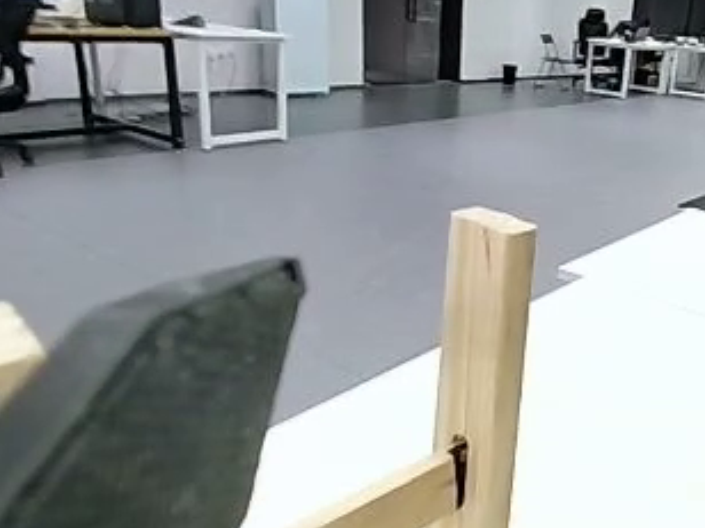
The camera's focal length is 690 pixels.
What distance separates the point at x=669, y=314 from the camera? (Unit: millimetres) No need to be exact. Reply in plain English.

I'd estimate 658 millimeters.

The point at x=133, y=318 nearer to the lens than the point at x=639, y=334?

yes

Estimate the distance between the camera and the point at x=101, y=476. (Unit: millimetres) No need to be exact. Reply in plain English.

Maybe 62 millimeters.

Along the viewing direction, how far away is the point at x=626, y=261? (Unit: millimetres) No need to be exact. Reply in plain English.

Somewhere near 773 millimeters.

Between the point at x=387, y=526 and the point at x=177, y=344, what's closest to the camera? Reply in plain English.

The point at x=177, y=344 is closer to the camera.

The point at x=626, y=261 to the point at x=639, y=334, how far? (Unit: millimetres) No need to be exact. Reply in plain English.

I'd say 182 millimeters.

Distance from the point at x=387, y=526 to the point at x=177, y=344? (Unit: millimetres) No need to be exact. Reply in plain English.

~165 millimeters

